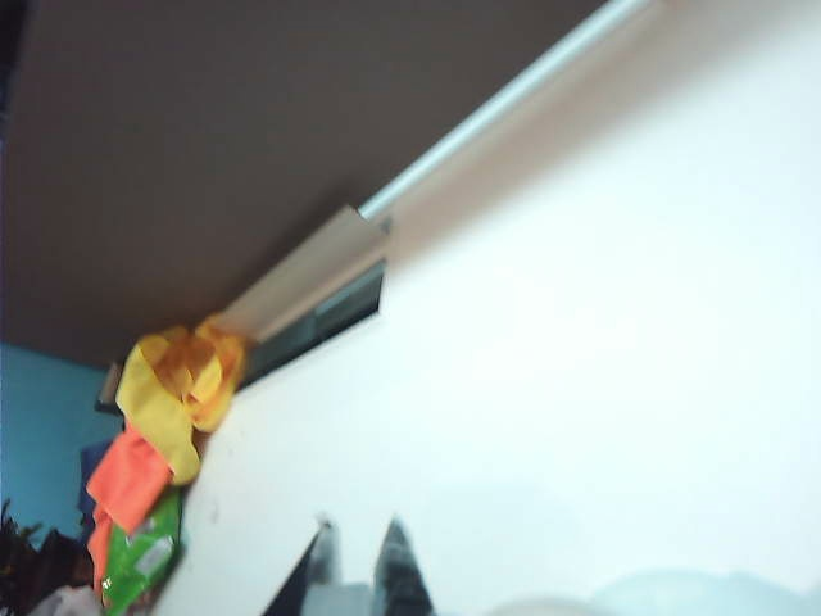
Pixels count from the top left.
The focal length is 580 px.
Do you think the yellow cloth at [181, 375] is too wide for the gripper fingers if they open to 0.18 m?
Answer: no
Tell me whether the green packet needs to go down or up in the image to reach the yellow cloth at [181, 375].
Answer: up
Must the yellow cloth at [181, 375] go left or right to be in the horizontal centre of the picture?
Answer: right
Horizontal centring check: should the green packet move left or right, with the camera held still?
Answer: right
